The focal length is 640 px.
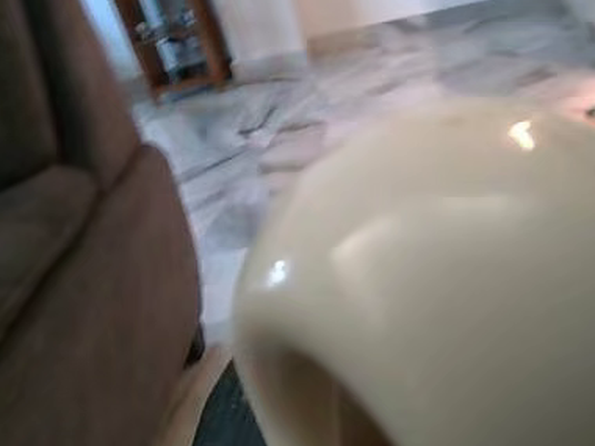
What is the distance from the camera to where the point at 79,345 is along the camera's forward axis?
86.1 centimetres

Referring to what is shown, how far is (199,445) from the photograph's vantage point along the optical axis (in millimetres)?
73

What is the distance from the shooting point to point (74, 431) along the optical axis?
0.843 metres

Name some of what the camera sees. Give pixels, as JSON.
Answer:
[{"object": "small side table", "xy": [162, 3]}]

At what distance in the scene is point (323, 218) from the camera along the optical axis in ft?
0.199

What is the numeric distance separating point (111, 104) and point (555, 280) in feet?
3.467

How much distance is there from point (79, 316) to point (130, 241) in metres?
0.160

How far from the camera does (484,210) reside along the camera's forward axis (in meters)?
0.056

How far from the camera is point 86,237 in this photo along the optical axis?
0.908 metres

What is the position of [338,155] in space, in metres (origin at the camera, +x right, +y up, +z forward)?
(0.004, 0.007, 0.068)

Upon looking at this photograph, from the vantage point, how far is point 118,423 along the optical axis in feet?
3.025

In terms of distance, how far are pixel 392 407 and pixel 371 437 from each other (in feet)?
0.043

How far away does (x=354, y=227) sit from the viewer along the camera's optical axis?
5.8 centimetres

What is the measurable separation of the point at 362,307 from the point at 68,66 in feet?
3.289

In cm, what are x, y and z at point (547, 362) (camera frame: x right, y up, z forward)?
(2.1, -1.2, 5.2)
